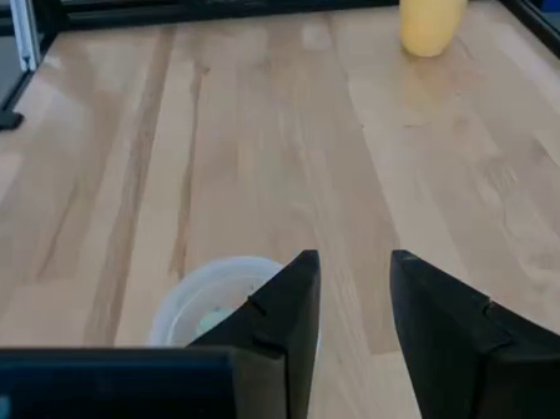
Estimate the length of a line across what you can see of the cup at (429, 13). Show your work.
Physical span ~ 7.8 cm
Edge pixels: (400, 13), (463, 13)
Span in the image = 463 - 400 = 63 px
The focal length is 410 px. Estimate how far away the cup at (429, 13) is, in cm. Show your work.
Distance from the camera = focal length * physical span / span in the image = 410 * 7.8 / 63 = 50.8 cm
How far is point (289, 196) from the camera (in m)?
0.398
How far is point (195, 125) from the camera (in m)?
0.471
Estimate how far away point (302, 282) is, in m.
0.083
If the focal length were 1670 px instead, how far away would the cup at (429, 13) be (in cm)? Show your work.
Distance from the camera = focal length * physical span / span in the image = 1670 * 7.8 / 63 = 206.8 cm
